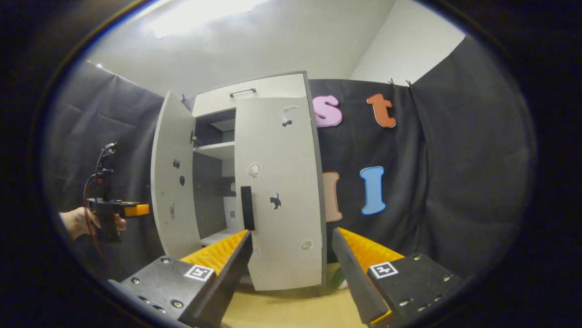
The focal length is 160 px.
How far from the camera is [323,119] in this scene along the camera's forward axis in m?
0.899

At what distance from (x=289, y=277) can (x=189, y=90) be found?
9.445 feet

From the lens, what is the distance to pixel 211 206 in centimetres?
67.6

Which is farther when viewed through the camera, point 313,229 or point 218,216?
point 218,216

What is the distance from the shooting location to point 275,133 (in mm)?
530

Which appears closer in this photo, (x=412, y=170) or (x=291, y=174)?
(x=291, y=174)

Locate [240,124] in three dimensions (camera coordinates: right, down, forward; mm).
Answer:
(-180, -162, 538)

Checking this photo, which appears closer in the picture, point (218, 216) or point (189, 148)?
point (189, 148)

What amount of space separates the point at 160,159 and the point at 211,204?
1.268ft

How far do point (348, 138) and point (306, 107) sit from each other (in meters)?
0.444

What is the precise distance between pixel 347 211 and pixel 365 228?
19.0 centimetres

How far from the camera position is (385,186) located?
0.834 m

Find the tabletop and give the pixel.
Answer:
[290,316]

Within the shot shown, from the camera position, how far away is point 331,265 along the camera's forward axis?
0.817 m

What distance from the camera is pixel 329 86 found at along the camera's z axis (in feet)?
3.102

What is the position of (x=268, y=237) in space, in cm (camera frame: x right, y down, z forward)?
(-7.2, 27.0, 46.7)

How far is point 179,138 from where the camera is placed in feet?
1.596

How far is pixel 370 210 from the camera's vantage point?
0.832 metres
